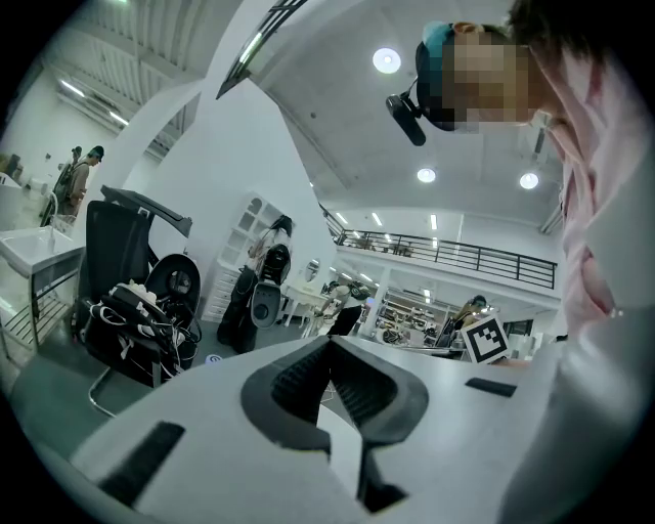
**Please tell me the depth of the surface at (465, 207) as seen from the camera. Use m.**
roughly 4.27 m

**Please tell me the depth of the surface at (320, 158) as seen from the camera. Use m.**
roughly 5.45 m

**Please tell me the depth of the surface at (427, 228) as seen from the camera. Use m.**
roughly 5.81 m

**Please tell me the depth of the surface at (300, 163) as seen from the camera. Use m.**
roughly 2.72 m

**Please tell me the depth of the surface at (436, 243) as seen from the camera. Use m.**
roughly 4.75 m

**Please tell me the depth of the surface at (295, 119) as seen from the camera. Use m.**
roughly 4.38 m

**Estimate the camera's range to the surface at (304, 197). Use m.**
roughly 2.95 m

